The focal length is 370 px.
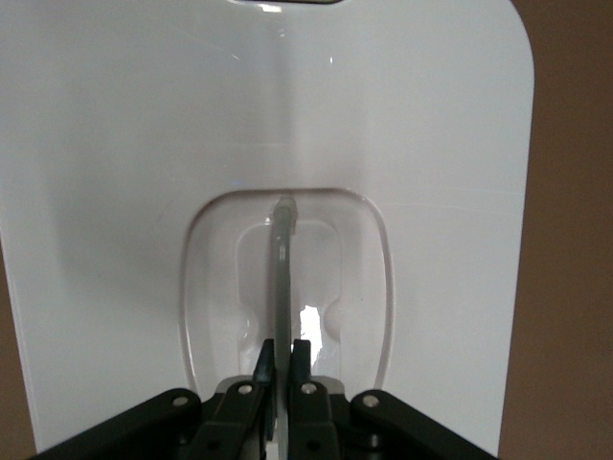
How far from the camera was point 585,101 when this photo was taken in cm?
34.2

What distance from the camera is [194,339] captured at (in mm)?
205

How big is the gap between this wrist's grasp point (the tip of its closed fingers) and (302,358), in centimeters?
2.7

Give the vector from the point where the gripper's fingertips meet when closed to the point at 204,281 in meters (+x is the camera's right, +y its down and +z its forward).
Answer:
(-0.046, -0.037, 0.036)

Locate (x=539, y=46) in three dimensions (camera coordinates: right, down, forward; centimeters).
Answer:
(20.6, -16.8, 32.8)

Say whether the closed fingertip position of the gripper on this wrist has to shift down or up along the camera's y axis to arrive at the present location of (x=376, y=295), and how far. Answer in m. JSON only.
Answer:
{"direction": "up", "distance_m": 0.027}

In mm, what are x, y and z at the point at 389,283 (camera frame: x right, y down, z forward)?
(46, 28, 214)

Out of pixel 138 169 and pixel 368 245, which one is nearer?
pixel 138 169

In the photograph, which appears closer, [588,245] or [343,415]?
[343,415]

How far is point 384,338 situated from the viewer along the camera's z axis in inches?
8.65

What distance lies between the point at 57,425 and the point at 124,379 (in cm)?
4.6

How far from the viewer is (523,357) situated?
0.40 metres

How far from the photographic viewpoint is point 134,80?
0.18m

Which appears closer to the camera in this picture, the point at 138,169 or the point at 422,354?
the point at 138,169

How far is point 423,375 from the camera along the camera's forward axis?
9.03 inches

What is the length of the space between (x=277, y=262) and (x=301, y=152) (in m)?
0.06

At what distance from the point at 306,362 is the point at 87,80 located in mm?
164

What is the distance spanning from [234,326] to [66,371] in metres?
0.09

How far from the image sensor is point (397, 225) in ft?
0.68

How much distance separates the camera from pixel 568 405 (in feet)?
1.36

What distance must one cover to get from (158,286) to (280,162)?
0.303 ft

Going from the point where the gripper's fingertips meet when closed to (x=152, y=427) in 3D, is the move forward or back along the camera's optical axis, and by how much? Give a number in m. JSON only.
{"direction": "back", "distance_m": 0.065}

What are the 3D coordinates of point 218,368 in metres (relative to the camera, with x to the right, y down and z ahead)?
(-0.051, 0.076, 0.209)

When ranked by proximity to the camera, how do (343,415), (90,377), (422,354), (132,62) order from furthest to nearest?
(422,354), (90,377), (132,62), (343,415)

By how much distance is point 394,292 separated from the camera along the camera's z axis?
0.21m

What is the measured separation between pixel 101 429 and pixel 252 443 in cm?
4.0

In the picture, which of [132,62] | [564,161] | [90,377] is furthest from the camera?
[564,161]
